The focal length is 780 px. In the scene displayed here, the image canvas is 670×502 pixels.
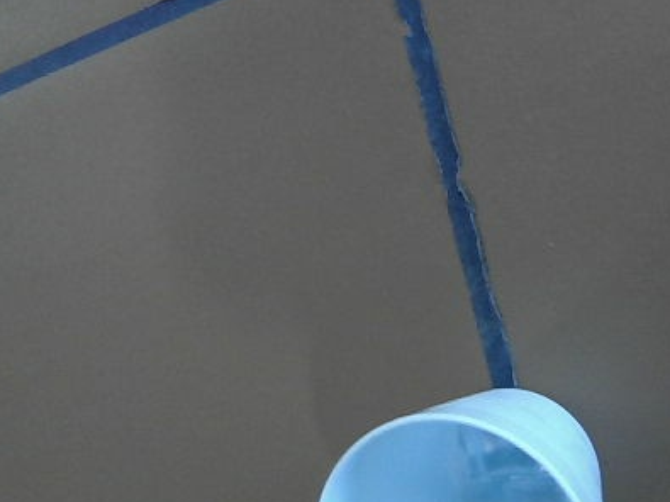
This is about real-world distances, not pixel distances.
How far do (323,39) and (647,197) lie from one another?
0.135 m

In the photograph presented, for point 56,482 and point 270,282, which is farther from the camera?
point 56,482

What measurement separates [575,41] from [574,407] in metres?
0.126

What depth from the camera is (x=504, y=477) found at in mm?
263

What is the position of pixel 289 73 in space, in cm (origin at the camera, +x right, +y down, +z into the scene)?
(-1.8, -7.0, 30.9)

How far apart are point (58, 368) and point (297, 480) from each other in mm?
126

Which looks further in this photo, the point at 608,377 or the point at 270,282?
the point at 270,282

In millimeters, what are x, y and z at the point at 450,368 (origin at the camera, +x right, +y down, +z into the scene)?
(42, 43, 285)

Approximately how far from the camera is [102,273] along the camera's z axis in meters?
0.352

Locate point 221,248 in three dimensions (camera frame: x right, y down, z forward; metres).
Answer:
(-0.046, -0.001, 0.325)

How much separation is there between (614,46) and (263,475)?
0.691 feet

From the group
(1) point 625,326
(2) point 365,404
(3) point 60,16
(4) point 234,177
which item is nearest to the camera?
(1) point 625,326

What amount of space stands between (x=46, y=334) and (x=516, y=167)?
226 millimetres

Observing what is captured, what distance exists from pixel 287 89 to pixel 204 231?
0.225ft

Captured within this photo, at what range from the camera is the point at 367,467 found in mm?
222

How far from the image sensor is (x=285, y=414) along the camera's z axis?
0.315 m

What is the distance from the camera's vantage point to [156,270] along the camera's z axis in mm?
340

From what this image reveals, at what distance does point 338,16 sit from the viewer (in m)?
0.299

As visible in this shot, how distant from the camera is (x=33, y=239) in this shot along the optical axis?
0.368m

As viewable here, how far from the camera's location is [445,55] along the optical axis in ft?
0.923

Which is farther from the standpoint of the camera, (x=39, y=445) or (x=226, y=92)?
(x=39, y=445)

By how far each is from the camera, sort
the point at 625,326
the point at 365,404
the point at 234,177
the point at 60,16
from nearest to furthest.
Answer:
the point at 625,326
the point at 365,404
the point at 234,177
the point at 60,16

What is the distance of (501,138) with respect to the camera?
27.4 centimetres
